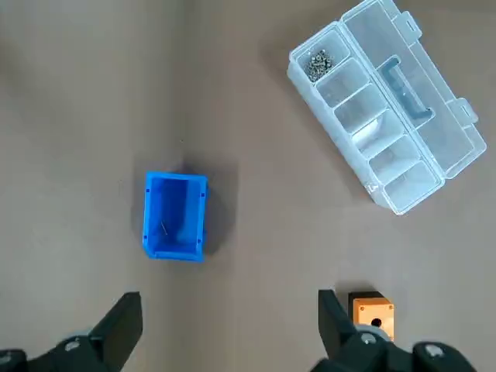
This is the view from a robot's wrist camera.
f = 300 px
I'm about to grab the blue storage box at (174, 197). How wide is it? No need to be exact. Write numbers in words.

four inches

